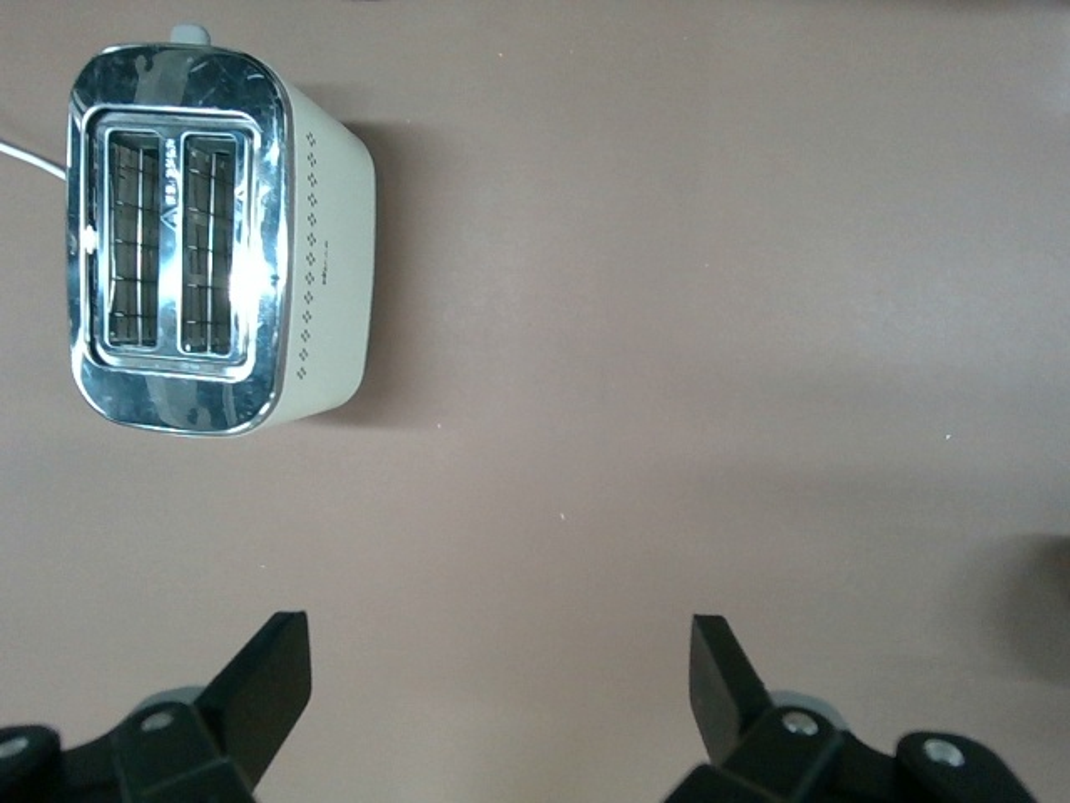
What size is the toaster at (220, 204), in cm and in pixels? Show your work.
True span ≈ 24.5 cm
Endpoints: (220, 49), (220, 435)
Span in the image = 435 - 49 = 386 px
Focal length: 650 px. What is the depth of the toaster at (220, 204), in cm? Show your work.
Distance = focal length × true span / span in the image = 650 × 24.5 / 386 = 41.3 cm
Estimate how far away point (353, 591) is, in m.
0.615
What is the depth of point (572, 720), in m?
0.608
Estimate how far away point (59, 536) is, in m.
0.638
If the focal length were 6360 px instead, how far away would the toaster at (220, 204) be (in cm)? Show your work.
Distance = focal length × true span / span in the image = 6360 × 24.5 / 386 = 403.7 cm
